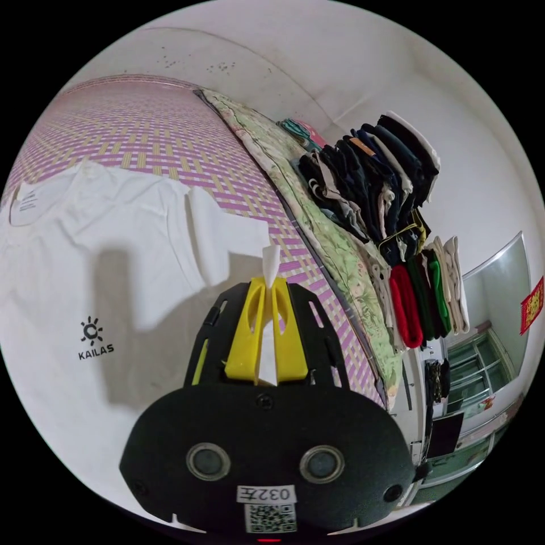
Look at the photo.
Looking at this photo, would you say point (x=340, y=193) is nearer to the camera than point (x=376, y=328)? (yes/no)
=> no
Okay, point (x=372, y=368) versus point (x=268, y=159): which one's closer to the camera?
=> point (x=372, y=368)
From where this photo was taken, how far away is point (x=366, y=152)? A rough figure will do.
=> 0.37 metres
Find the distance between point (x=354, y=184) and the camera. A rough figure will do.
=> 0.40 metres
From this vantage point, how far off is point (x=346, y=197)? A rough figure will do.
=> 0.43 metres
